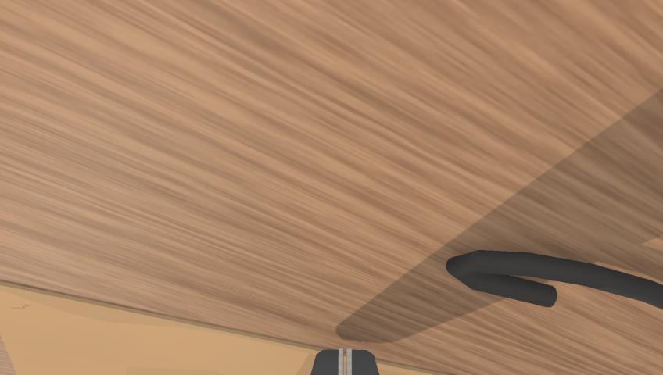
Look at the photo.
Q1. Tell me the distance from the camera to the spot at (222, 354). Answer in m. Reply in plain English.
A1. The z-distance from the camera to the spot at (222, 354) is 0.131 m.

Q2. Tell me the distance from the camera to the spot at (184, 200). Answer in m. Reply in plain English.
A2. The z-distance from the camera to the spot at (184, 200) is 0.085 m.

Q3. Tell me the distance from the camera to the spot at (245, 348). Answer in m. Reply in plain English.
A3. The z-distance from the camera to the spot at (245, 348) is 0.127 m.

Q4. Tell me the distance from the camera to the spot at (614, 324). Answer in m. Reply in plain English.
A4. The z-distance from the camera to the spot at (614, 324) is 0.105 m.

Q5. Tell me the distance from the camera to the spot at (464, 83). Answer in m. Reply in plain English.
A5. The z-distance from the camera to the spot at (464, 83) is 0.062 m.

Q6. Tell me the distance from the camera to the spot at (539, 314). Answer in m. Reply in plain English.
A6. The z-distance from the camera to the spot at (539, 314) is 0.104 m.

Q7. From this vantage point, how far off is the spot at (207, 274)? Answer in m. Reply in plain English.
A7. The camera is separated from the spot at (207, 274) by 0.102 m.

